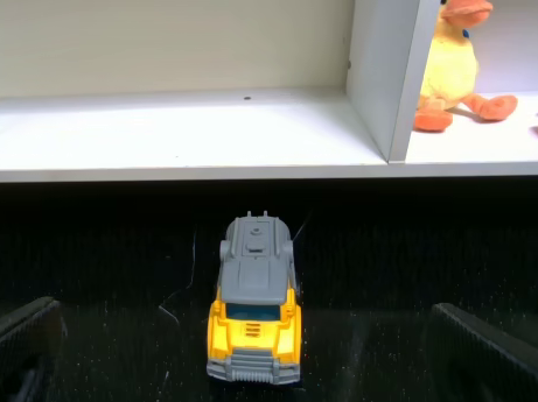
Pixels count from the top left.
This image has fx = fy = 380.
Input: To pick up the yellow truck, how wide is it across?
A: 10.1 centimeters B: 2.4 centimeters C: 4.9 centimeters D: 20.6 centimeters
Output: C: 4.9 centimeters
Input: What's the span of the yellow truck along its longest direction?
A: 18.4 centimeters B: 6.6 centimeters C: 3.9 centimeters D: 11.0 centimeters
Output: D: 11.0 centimeters
